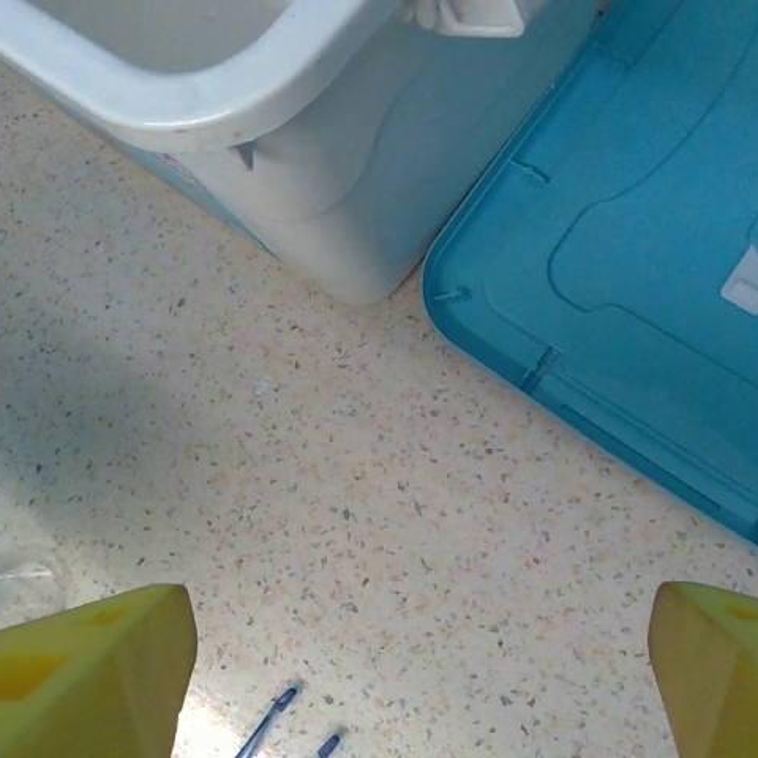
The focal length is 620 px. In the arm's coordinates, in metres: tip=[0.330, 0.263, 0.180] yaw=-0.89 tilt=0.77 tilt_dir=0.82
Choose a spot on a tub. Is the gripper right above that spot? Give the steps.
Tub: at (267, 111)
Where the gripper would land: (476, 591)
Gap right in the picture: about -0.029 m
Gap up in the picture: about 0.094 m
Picture right, in the arm's axes = (cos(yaw), sin(yaw)) = (cos(-0.89), sin(-0.89)) = (0.629, -0.777)
Picture up, in the arm's axes = (-sin(yaw), cos(yaw)) = (0.777, 0.629)
Move = gap right * picture right + gap up * picture up = -0.029 * (0.629, -0.777) + 0.094 * (0.777, 0.629) = (0.055, 0.082) m
Goal = tip + move = (0.330, 0.263) + (0.055, 0.082) = (0.385, 0.345) m
Length of the move = sqrt(0.055^2 + 0.082^2) = 0.099 m
Lined up (within 0.02 m)? 0.099 >= 0.02, so no
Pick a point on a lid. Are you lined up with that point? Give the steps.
Lid: at (725, 237)
Where the gripper would land: (476, 591)
Gap right in the picture: about 0.114 m
Gap up in the picture: about 0.144 m
Picture right, in the arm's axes = (cos(yaw), sin(yaw)) = (cos(-0.89), sin(-0.89)) = (0.629, -0.777)
Picture up, in the arm's axes = (-sin(yaw), cos(yaw)) = (0.777, 0.629)
Move = gap right * picture right + gap up * picture up = 0.114 * (0.629, -0.777) + 0.144 * (0.777, 0.629) = (0.184, 0.002) m
Goal = tip + move = (0.330, 0.263) + (0.184, 0.002) = (0.514, 0.265) m
Length of the move = sqrt(0.184^2 + 0.002^2) = 0.184 m
Lined up (within 0.02 m)? 0.184 >= 0.02, so no
